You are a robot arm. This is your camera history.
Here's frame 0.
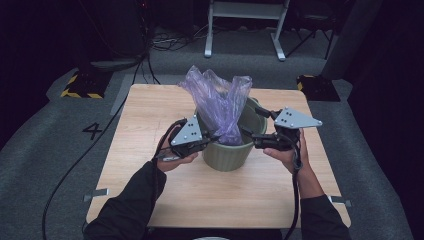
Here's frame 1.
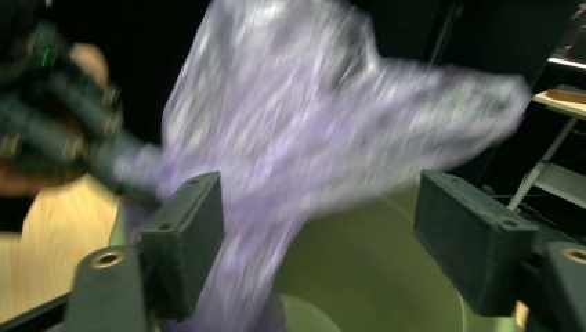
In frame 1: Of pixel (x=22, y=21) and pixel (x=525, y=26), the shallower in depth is pixel (x=22, y=21).
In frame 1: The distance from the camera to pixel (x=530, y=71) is 1.3 m.
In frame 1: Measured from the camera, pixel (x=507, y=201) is 1.8 m away.
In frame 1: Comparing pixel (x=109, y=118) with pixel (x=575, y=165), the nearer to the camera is pixel (x=109, y=118).
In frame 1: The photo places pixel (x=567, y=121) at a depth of 1.4 m.
